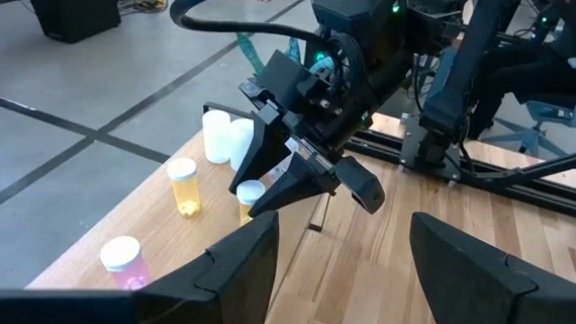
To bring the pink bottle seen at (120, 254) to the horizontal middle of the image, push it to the right.
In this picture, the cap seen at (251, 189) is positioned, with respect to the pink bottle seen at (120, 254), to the right.
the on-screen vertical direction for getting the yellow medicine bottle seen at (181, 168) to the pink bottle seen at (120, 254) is down
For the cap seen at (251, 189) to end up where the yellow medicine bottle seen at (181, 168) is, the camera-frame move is 0.072 m to the left, 0.020 m up and 0.016 m forward.
